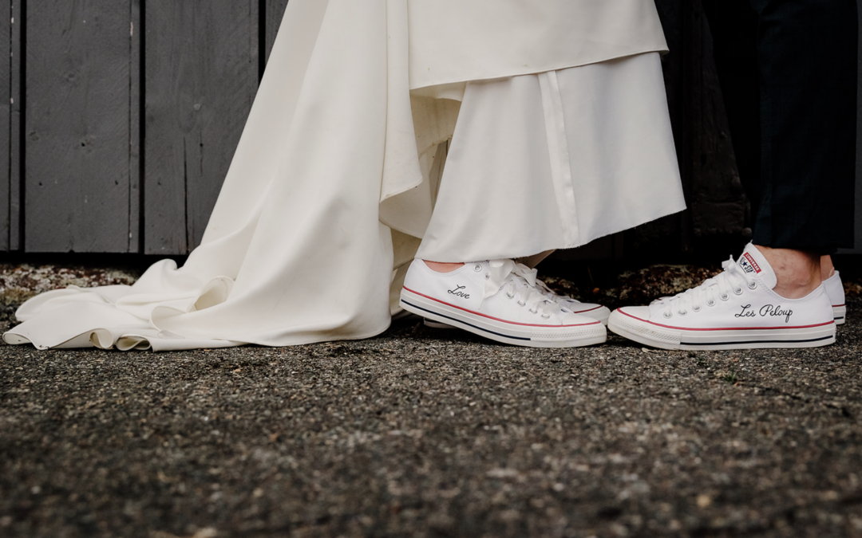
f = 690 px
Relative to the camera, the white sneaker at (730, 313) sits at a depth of 0.862 m.
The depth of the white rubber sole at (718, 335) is 0.865 m.
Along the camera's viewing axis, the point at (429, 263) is 0.958 m out.
